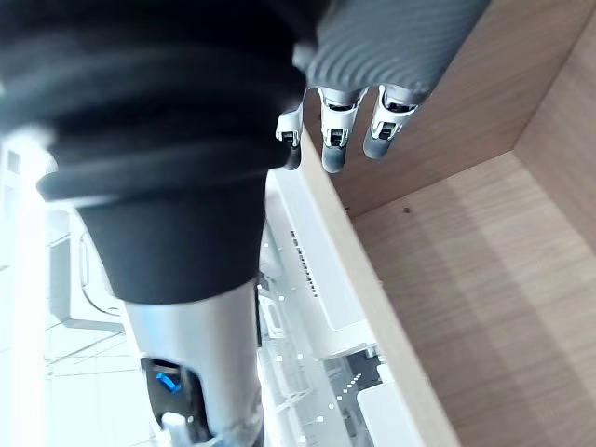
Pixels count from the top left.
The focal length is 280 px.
Could you check if the point at 327,431 is closer to the camera than 40cm?
Answer:
yep
The point at 120,74 further away than the point at 367,51?
Answer:
nope
Of the two, the point at 373,136 and the point at 105,243, which one is farther back?
Answer:
the point at 373,136
